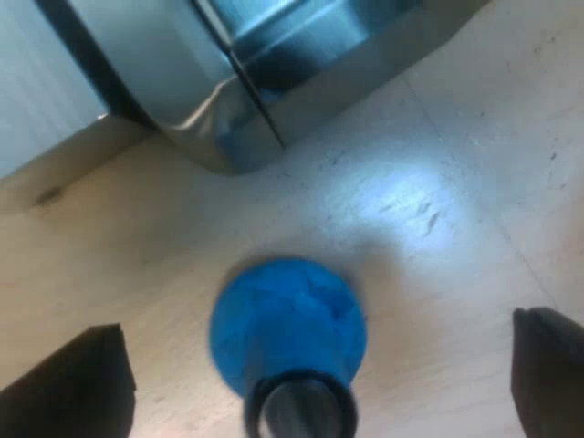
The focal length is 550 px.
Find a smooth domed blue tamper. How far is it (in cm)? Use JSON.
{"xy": [288, 337], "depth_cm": 13.6}
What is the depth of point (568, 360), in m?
0.093
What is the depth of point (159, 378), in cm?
18.5
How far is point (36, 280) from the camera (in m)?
0.179
